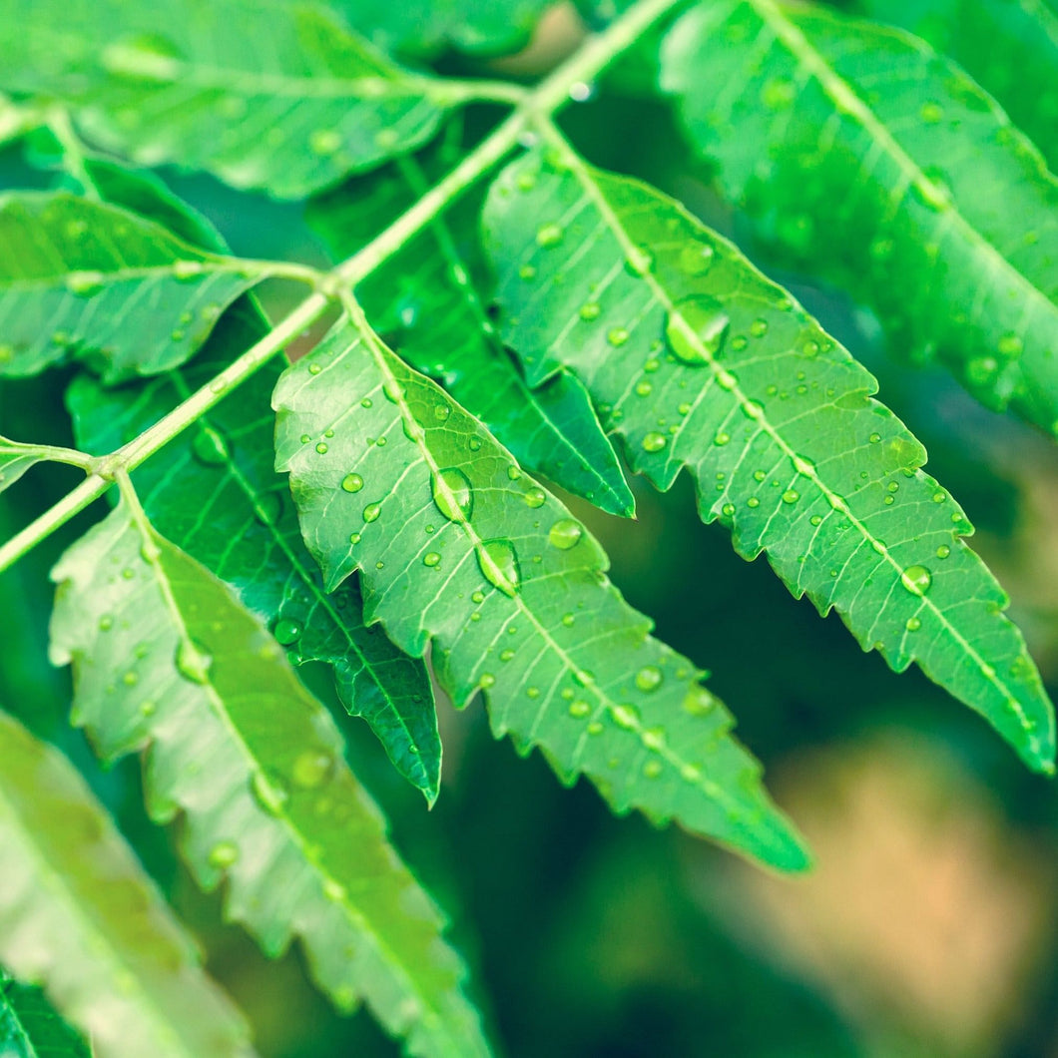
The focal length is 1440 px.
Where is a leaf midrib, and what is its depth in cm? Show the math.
Position in the image: (762, 418)
Edges: (540, 122), (1037, 757)
Size in the image = sqrt((1037 - 540)**2 + (757 - 122)**2) = 806 px
True size ~ 5.8 cm
Depth = focal length * true size / size in the image = 1440 * 5.8 / 806 = 10.4 cm
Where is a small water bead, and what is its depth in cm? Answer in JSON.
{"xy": [698, 330], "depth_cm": 10.2}
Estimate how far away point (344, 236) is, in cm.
11.8
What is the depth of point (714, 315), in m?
0.10
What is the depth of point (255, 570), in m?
0.10
